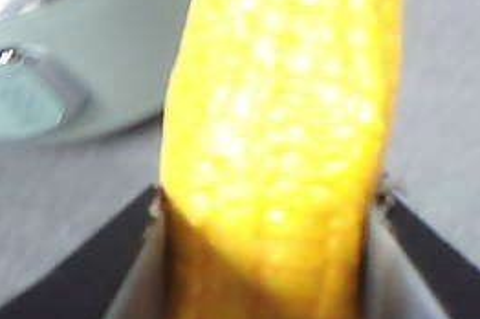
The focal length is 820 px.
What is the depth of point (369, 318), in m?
0.117
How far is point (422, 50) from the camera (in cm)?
45.8
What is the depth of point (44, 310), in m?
0.088
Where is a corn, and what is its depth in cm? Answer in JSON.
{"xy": [286, 68], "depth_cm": 11.4}
